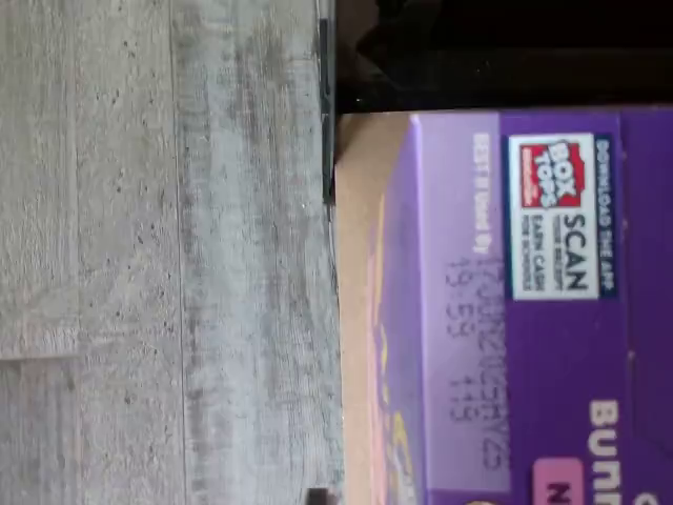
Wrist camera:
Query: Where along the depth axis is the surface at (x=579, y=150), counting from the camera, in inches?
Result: 3.8 in.
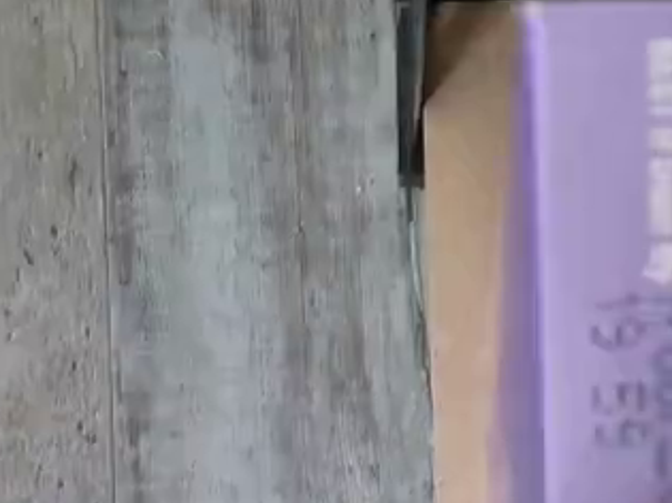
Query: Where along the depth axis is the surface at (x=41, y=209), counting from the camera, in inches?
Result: 14.8 in.
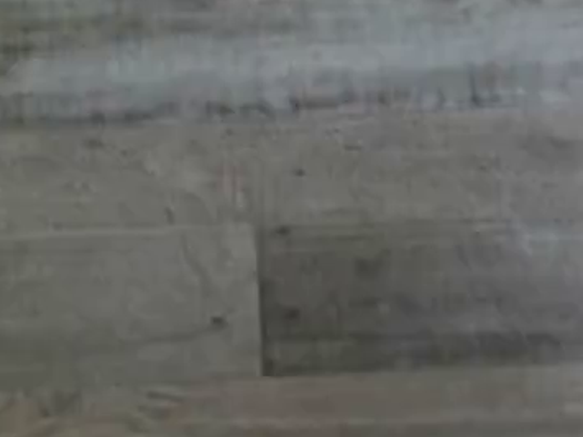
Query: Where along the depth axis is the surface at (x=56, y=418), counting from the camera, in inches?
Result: 22.4 in.
